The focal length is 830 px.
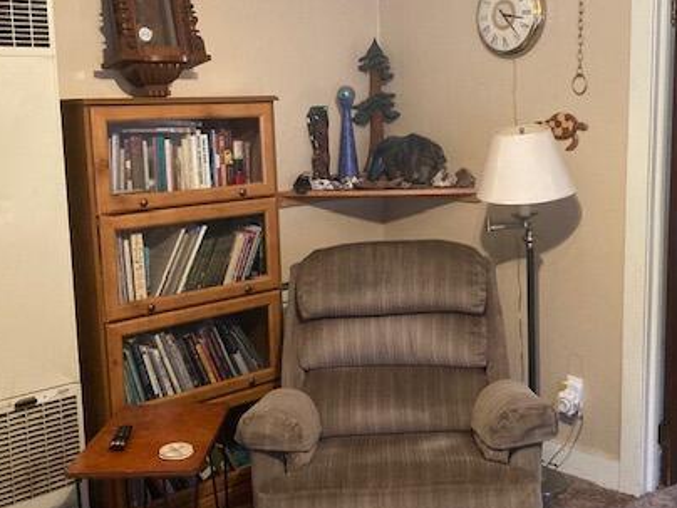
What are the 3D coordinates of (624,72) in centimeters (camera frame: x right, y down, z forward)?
(100, -63, 283)

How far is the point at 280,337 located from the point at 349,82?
1.20 meters

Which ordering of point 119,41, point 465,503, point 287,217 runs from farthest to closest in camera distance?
point 287,217, point 119,41, point 465,503

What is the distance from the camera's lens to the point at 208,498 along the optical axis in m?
3.02

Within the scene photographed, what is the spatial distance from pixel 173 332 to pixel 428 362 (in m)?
0.90

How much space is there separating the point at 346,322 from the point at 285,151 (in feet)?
3.03

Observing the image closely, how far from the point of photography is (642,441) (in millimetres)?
3005

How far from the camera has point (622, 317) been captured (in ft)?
9.79

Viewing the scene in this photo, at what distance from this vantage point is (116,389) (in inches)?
108

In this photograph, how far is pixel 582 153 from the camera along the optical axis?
3.01 meters

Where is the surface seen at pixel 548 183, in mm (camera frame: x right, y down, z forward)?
(711, -237, 2771)

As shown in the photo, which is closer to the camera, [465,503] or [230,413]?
[465,503]

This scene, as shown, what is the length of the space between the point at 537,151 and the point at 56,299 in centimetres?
161

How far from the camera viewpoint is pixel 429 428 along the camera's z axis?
102 inches

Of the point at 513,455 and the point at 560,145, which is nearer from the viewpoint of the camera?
the point at 513,455

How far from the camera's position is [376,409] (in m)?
2.61

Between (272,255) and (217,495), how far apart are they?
0.84 metres

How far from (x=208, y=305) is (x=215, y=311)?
31mm

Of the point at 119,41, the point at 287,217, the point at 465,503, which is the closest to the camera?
the point at 465,503

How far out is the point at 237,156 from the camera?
9.85 ft

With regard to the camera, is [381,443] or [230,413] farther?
[230,413]

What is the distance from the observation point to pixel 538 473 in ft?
7.55

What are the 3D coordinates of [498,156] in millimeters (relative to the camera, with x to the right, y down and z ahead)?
(552, -335, 2831)
